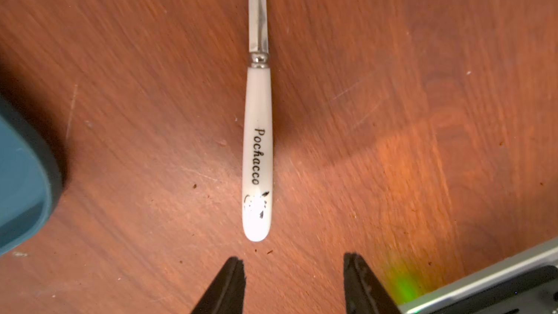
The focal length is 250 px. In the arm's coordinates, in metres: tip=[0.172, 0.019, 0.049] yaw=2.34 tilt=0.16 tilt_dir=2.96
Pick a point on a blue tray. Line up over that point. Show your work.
Blue tray: at (7, 184)
Spot straight below the gripper: (291, 205)
Offset right in the image ≈ -0.124 m
Offset up in the image ≈ 0.021 m
Image right, in the arm's axes = (cos(yaw), sin(yaw)) = (cos(2.34), sin(2.34)) = (-0.696, 0.718)
Image up, in the arm's axes = (-sin(yaw), cos(yaw)) = (-0.718, -0.696)
Move = offset right * image right + offset up * image up = -0.124 * (-0.696, 0.718) + 0.021 * (-0.718, -0.696) = (0.071, -0.104) m
New position = tip + move = (0.172, 0.019) + (0.071, -0.104) = (0.243, -0.085) m
Distance to move = sqrt(0.071^2 + (-0.104)^2) = 0.126 m
Lined up already (within 0.02 m)? 0.126 >= 0.02, so no
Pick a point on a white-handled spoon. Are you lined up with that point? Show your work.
White-handled spoon: at (257, 154)
Spot straight below the gripper: (291, 205)
Offset right in the image ≈ -0.015 m
Offset up in the image ≈ 0.034 m
Image right, in the arm's axes = (cos(yaw), sin(yaw)) = (cos(2.34), sin(2.34)) = (-0.696, 0.718)
Image up, in the arm's axes = (-sin(yaw), cos(yaw)) = (-0.718, -0.696)
Move = offset right * image right + offset up * image up = -0.015 * (-0.696, 0.718) + 0.034 * (-0.718, -0.696) = (-0.014, -0.034) m
New position = tip + move = (0.172, 0.019) + (-0.014, -0.034) = (0.158, -0.015) m
Distance to move = sqrt((-0.014)^2 + (-0.034)^2) = 0.037 m
Lined up (within 0.02 m)? 0.037 >= 0.02, so no
